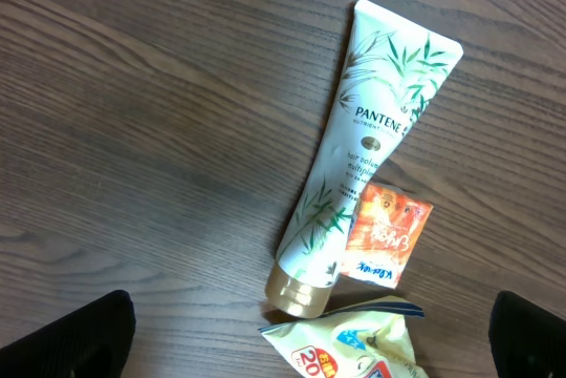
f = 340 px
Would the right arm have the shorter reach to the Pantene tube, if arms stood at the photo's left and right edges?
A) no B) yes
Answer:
B
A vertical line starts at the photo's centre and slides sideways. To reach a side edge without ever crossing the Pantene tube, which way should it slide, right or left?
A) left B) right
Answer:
A
